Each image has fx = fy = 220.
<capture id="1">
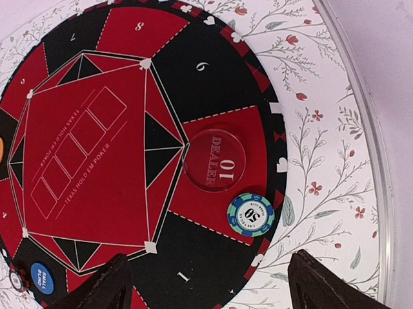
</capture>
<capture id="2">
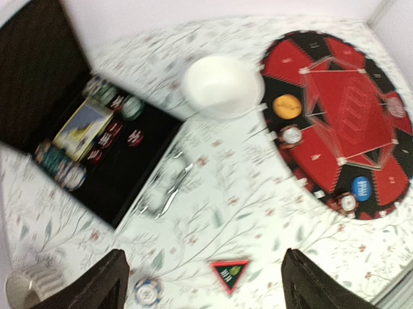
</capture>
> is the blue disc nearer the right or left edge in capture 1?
Left
